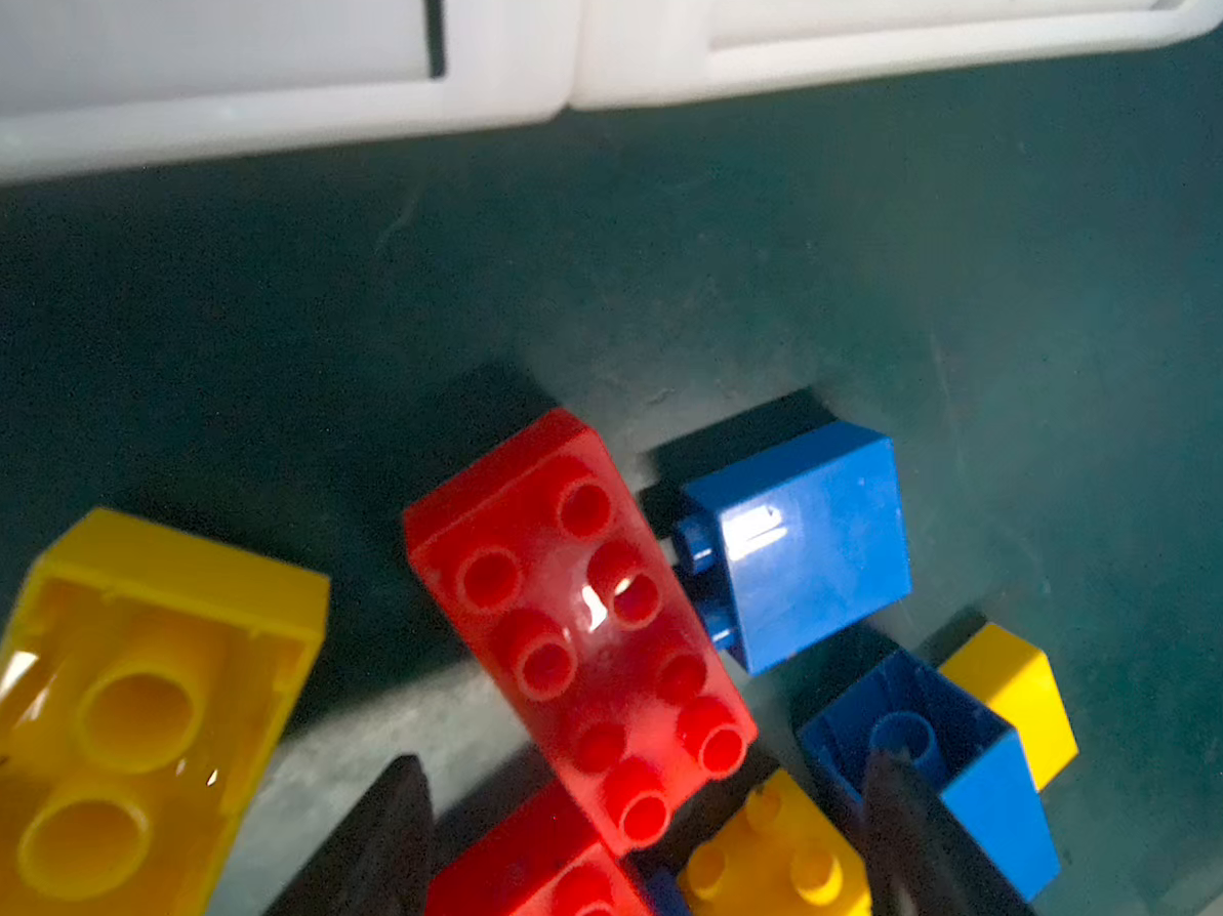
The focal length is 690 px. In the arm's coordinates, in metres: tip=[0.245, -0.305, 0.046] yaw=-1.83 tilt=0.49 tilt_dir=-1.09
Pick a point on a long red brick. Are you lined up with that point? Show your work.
Long red brick: at (577, 622)
Where the gripper would land: (598, 683)
Error right in the picture ≈ -0.003 m
Error up in the picture ≈ 0.011 m
Picture right, in the arm's axes = (cos(yaw), sin(yaw)) = (cos(-1.83), sin(-1.83)) = (-0.256, -0.967)
Picture up, in the arm's axes = (-sin(yaw), cos(yaw)) = (0.967, -0.256)
Move = error right * picture right + error up * picture up = -0.003 * (-0.256, -0.967) + 0.011 * (0.967, -0.256) = (0.011, 0.000) m
Target = tip + move = (0.245, -0.305) + (0.011, 0.000) = (0.256, -0.305) m
Length of the move = sqrt(0.011^2 + 0.000^2) = 0.011 m
Lined up (within 0.02 m)? 0.011 < 0.02, so yes
